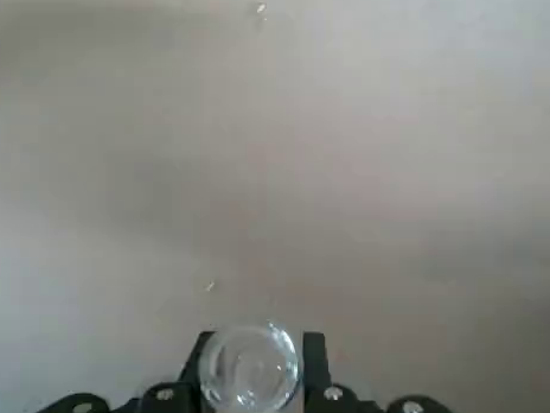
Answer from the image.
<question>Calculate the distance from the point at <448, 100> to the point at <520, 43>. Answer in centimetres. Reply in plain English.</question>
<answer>The distance of the point at <448, 100> from the point at <520, 43> is about 7 centimeters.</answer>
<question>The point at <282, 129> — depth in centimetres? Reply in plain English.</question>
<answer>From the look of it, the point at <282, 129> is 31 centimeters from the camera.</answer>
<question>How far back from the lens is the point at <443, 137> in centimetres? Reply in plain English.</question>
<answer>The depth of the point at <443, 137> is 31 centimeters.</answer>
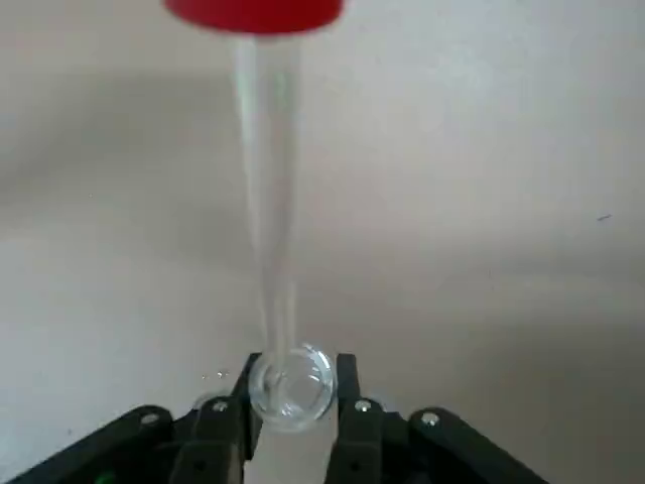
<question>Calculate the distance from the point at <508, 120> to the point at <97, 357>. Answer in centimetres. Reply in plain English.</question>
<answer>The distance of the point at <508, 120> from the point at <97, 357> is about 38 centimeters.</answer>
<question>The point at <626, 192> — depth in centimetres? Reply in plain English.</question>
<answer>From the look of it, the point at <626, 192> is 31 centimeters from the camera.</answer>
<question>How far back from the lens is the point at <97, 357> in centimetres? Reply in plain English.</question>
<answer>The depth of the point at <97, 357> is 30 centimeters.</answer>
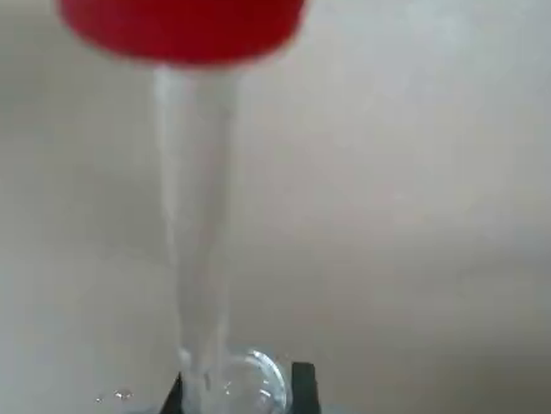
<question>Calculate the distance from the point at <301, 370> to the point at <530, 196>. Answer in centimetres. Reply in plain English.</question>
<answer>The distance of the point at <301, 370> from the point at <530, 196> is about 24 centimeters.</answer>
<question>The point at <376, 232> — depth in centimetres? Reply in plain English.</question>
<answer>From the look of it, the point at <376, 232> is 31 centimeters from the camera.</answer>
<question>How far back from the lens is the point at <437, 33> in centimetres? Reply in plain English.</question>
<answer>The depth of the point at <437, 33> is 34 centimeters.</answer>
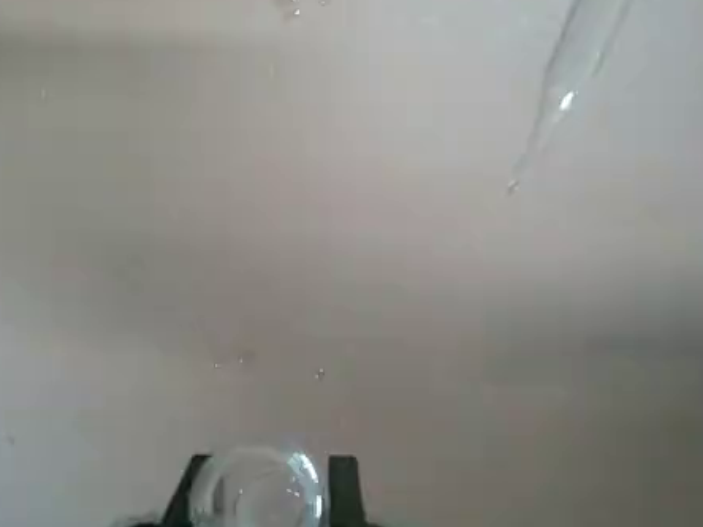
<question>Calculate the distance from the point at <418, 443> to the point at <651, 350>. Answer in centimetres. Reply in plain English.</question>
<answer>The distance of the point at <418, 443> from the point at <651, 350> is about 12 centimeters.</answer>
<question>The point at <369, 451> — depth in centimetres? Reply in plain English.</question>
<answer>From the look of it, the point at <369, 451> is 29 centimeters from the camera.</answer>
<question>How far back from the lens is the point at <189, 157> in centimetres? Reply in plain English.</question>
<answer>The depth of the point at <189, 157> is 32 centimeters.</answer>
